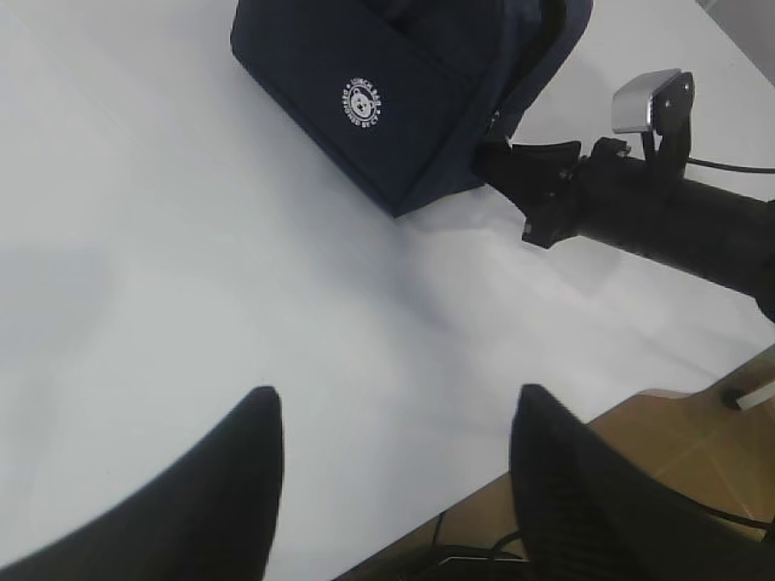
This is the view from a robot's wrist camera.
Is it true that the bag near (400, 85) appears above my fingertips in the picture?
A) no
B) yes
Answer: B) yes
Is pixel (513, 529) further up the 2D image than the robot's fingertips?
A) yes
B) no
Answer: B) no
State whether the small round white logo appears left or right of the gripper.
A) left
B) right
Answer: A) left
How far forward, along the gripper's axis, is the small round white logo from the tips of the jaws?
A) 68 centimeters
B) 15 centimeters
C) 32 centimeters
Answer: C) 32 centimeters
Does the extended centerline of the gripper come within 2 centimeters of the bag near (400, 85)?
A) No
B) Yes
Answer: A) No
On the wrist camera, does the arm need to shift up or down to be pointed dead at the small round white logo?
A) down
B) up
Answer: B) up
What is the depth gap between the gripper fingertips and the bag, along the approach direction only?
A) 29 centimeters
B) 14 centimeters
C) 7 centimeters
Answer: A) 29 centimeters
